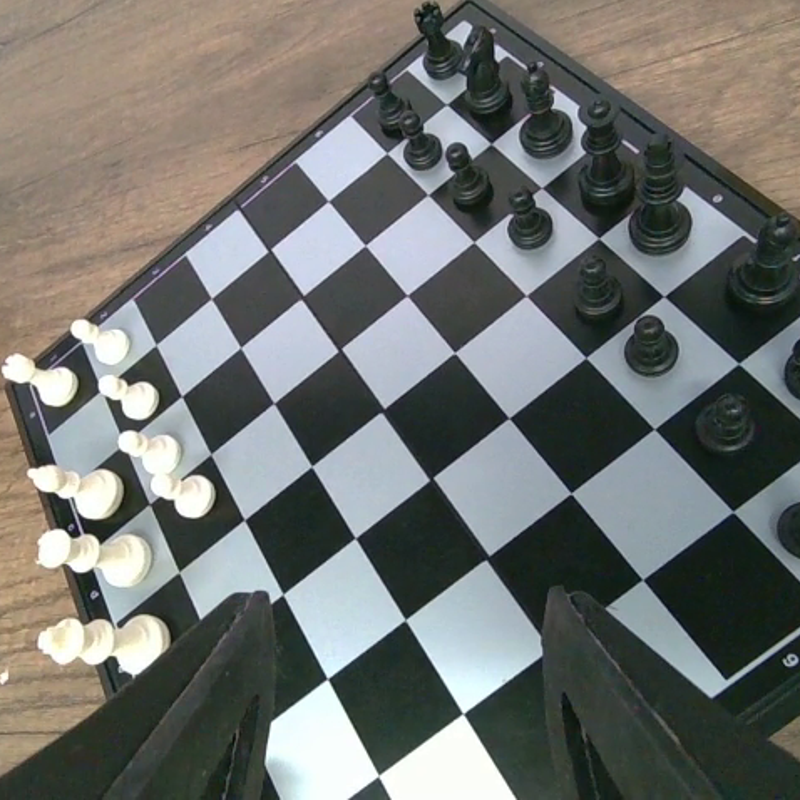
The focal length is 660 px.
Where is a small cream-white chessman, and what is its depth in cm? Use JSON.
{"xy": [96, 491], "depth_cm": 25.1}
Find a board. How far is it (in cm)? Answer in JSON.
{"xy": [430, 449], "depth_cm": 22.0}
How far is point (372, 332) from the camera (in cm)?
24.4
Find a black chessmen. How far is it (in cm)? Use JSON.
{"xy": [661, 221], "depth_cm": 20.4}
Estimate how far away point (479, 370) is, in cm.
22.3
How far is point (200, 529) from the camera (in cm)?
24.1
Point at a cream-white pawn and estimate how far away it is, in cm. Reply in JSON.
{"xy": [56, 385], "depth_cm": 28.3}
